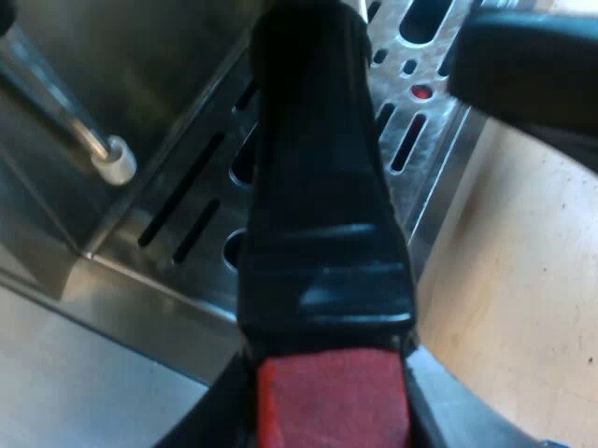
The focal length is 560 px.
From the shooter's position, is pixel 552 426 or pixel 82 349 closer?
pixel 82 349

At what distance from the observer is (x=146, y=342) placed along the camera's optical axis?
0.21 metres

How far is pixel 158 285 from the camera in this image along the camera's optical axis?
21.6 centimetres

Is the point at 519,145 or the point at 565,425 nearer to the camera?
the point at 565,425

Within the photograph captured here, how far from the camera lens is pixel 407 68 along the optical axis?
0.27 metres

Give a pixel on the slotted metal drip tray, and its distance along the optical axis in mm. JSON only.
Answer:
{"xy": [196, 215], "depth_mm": 230}

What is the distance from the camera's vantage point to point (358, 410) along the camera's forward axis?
0.262 feet

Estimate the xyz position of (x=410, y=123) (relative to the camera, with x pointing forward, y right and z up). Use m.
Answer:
(0.256, 0.047, 0.052)

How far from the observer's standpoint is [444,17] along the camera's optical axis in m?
0.29

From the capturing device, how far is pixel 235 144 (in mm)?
247

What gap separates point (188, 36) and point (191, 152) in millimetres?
48

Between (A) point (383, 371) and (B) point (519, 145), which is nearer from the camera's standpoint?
(A) point (383, 371)

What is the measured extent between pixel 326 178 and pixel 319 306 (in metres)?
0.02

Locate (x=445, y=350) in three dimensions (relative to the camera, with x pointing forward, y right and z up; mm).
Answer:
(267, 65, -53)

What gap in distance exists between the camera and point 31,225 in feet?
0.65

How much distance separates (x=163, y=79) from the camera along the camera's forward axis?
0.766ft

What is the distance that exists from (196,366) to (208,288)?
29 mm

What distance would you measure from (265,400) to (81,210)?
159 millimetres
